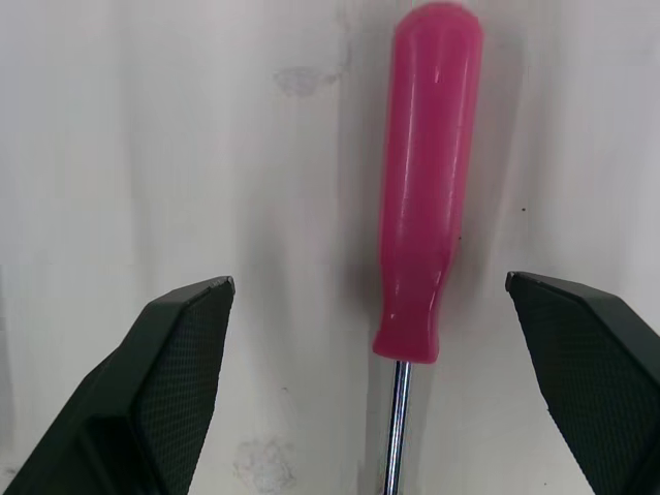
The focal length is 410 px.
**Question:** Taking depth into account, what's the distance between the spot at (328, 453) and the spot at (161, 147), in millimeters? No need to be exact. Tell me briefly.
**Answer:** 110 mm or so.

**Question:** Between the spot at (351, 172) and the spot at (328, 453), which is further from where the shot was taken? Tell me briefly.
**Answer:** The spot at (328, 453), it's more distant.

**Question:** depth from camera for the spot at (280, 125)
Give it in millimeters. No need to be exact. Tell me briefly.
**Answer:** The depth is 113 mm.

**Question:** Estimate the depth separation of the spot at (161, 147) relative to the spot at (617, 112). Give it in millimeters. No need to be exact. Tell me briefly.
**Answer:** Close to 27 mm.

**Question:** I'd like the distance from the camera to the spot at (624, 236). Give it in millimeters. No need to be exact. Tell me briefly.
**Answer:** Roughly 100 mm.

